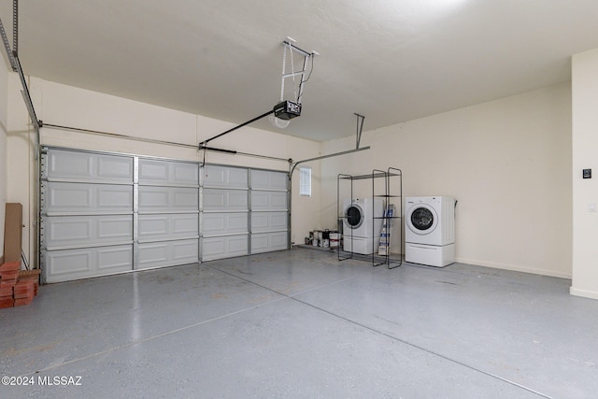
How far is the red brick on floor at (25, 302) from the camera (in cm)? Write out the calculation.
Endpoints: (13, 302), (32, 300)
True size ≈ 22.4 cm
Size in pixels = √((32 - 13)² + (302 - 300)²) = 19 px
Focal length ≈ 270 px
Distance from the camera = focal length × true size / size in pixels = 270 × 22.4 / 19 = 318.3 cm
